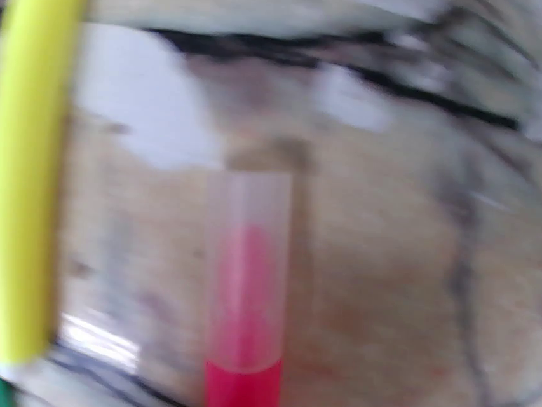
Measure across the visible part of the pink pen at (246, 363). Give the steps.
Real span ≈ 1.4 cm
Opposite edges: (206, 361), (280, 365)
Span in pixels = √((280 − 206)² + (365 − 361)²) = 74 px
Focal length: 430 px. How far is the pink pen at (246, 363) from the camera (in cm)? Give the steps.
Distance = focal length × real span / span in pixels = 430 × 1.4 / 74 = 8.1 cm
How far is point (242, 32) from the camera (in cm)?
8.0
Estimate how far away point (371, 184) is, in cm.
8.4
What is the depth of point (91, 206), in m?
0.09
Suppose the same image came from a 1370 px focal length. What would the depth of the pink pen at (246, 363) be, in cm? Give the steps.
Distance = focal length × real span / span in pixels = 1370 × 1.4 / 74 = 25.9 cm
